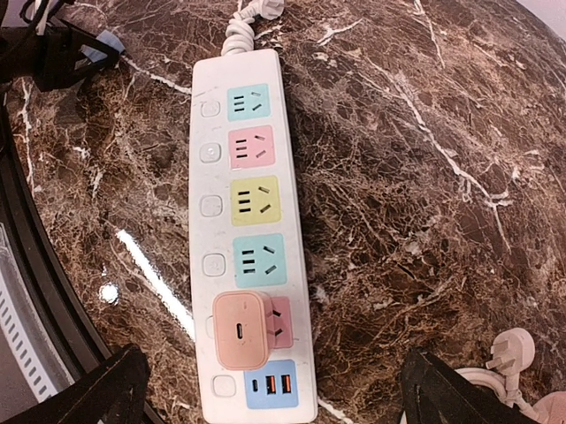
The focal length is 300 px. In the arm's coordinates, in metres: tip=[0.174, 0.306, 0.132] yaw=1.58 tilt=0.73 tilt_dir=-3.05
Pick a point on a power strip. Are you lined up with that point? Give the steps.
Power strip: at (244, 224)
Where the gripper would land if lowered straight down: (287, 335)
Gap right in the picture ≈ -0.028 m
Gap up in the picture ≈ 0.073 m
Picture right, in the arm's axes = (cos(yaw), sin(yaw)) = (cos(1.58), sin(1.58)) = (-0.009, 1.000)
Picture up, in the arm's axes = (-sin(yaw), cos(yaw)) = (-1.000, -0.009)
Move = gap right × picture right + gap up × picture up = -0.028 × (-0.009, 1.000) + 0.073 × (-1.000, -0.009) = (-0.073, -0.029) m
New position = tip + move = (0.174, 0.306) + (-0.073, -0.029) = (0.101, 0.277) m
Length of the move = √((-0.073)² + (-0.029)²) = 0.079 m
Lined up (within 0.02 m)? 0.079 ≥ 0.02, so no
